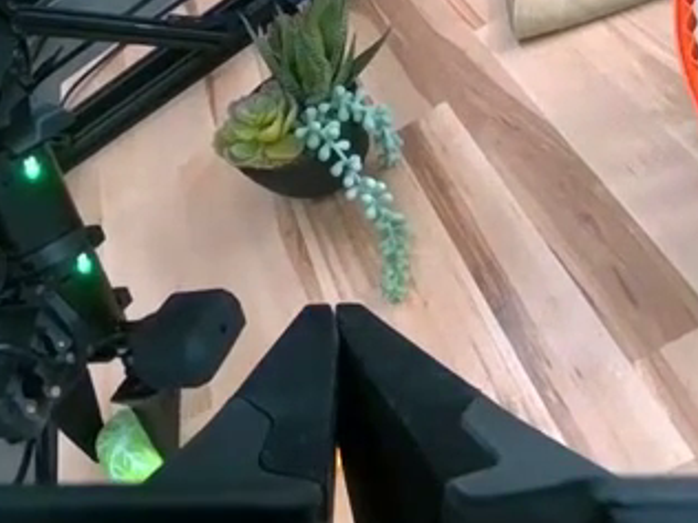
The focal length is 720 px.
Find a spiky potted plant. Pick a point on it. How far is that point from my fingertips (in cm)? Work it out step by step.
Where the fingertips would meet: at (343, 334), depth ≈ 10.9 cm
Spiky potted plant: at (299, 131), depth ≈ 46.8 cm
Ahead = object depth - fingertip depth = 46.8 - 10.9 = 35.9 cm
Right of the fingertips ≈ 0.6 cm
Down from the fingertips ≈ -7.1 cm
Distance = sqrt(ahead^2 + right^2 + down^2) = sqrt(35.9^2 + 0.6^2 + (-7.1)^2) = 36.6 cm
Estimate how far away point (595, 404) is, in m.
0.336
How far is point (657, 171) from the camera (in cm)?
38.9
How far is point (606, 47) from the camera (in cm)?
45.6
